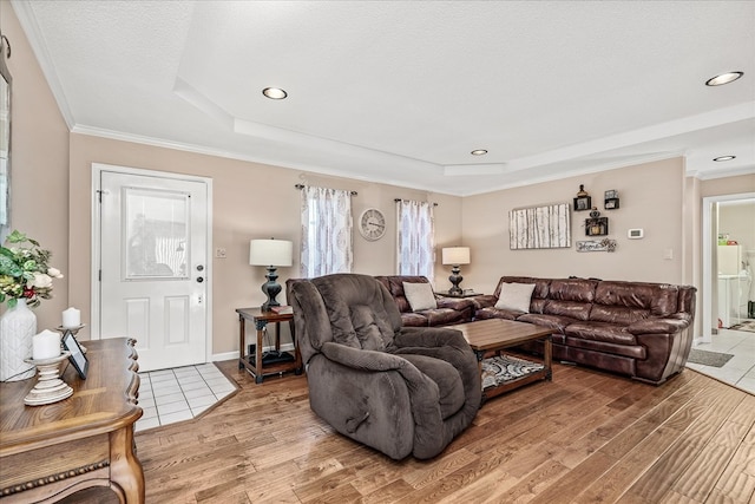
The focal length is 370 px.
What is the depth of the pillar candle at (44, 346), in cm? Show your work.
Opposite edges: (46, 329), (46, 359)
Real size ~ 10.1 cm
Size in pixels = 359 - 329 = 30 px
Distance from the camera = focal length * real size / size in pixels = 370 * 10.1 / 30 = 124.6 cm
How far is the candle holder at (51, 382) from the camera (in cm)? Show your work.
Opposite edges: (68, 352), (25, 405)
Real size ~ 22.7 cm
Size in pixels = sqrt((68 - 25)**2 + (405 - 352)**2) = 68 px
Distance from the camera = focal length * real size / size in pixels = 370 * 22.7 / 68 = 123.5 cm
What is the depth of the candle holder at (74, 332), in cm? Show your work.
Opposite edges: (55, 327), (84, 327)
Real size ~ 14.6 cm
Size in pixels = 84 - 55 = 29 px
Distance from the camera = focal length * real size / size in pixels = 370 * 14.6 / 29 = 186.3 cm
